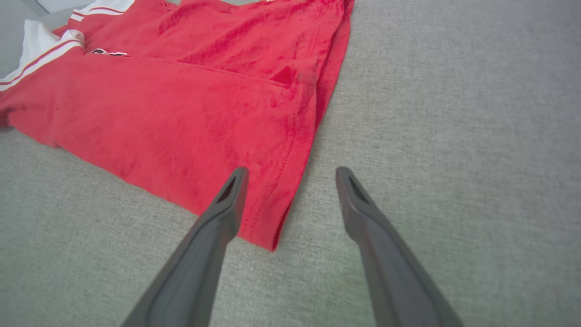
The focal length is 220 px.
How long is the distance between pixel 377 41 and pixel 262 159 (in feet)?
0.473

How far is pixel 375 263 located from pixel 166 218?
135mm

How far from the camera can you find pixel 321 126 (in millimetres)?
156

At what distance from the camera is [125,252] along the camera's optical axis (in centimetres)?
14.4

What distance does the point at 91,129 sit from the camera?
181mm

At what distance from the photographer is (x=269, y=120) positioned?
0.153 m

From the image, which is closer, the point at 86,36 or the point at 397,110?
the point at 397,110

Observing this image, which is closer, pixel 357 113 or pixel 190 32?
pixel 357 113

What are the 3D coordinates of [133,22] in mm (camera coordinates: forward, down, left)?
(266, -171, 191)

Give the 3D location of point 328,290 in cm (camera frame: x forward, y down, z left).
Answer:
(11.6, 6.8, -2.1)

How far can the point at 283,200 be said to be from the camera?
0.133 meters

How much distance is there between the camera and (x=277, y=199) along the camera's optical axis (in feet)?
0.440

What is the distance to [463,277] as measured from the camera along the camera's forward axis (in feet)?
0.354

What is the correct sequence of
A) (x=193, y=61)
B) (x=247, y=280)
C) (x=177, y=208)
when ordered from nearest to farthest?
(x=247, y=280) < (x=177, y=208) < (x=193, y=61)

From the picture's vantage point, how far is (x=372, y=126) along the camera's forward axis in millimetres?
149

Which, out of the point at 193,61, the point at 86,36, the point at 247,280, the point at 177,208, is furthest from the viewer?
the point at 86,36

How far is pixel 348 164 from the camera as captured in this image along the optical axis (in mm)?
140

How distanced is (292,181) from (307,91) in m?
0.067

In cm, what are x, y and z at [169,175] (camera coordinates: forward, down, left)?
(15.5, 1.0, 8.3)

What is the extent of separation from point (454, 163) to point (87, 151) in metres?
0.267

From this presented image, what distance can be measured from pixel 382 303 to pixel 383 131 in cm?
11.0

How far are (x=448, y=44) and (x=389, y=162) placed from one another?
0.122 meters

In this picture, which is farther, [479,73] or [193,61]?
[193,61]
